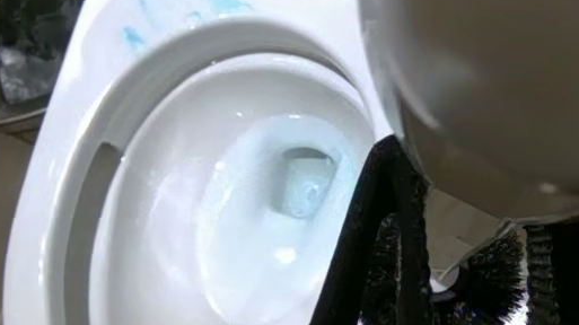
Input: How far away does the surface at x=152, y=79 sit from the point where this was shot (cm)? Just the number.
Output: 73.5
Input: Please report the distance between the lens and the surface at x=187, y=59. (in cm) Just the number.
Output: 73.7
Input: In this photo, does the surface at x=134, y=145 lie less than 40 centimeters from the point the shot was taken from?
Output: no
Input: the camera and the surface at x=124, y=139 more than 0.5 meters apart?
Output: yes
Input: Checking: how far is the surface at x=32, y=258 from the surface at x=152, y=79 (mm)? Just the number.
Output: 199
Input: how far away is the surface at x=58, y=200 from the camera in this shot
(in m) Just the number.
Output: 0.694
